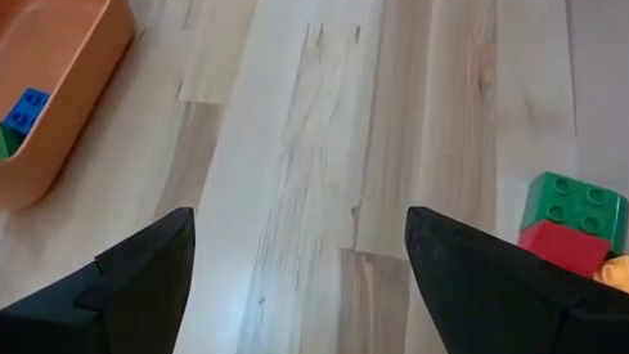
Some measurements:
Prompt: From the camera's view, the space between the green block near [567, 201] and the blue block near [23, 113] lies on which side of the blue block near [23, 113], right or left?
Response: Right.

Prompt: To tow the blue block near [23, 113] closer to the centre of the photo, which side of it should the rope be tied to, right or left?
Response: Right.

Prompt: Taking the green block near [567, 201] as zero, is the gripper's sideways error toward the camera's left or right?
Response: Left.

